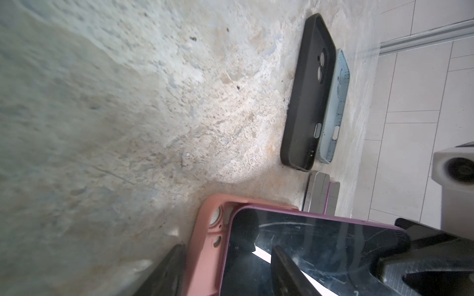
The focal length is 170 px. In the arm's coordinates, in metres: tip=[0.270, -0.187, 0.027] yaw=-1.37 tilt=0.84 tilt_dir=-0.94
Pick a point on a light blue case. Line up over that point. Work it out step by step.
Light blue case: at (337, 102)
Going straight down, the gripper lands at: (211, 242)
Error right in the image ≈ 0.276 m
Error up in the image ≈ 0.107 m
Image right, in the arm's axes = (cos(yaw), sin(yaw)) = (cos(-1.37), sin(-1.37)) = (0.199, -0.980)
Image up, in the arm's axes = (-sin(yaw), cos(yaw)) = (0.980, 0.199)
Move = error right · image right + error up · image up = 0.276 · (0.199, -0.980) + 0.107 · (0.980, 0.199) = (0.160, -0.249) m
New position = tip + move = (0.270, -0.187) + (0.160, -0.249) = (0.430, -0.436) m
Distance to move = √(0.160² + (-0.249)²) = 0.296 m
Already lined up (within 0.02 m)? 0.296 ≥ 0.02, so no
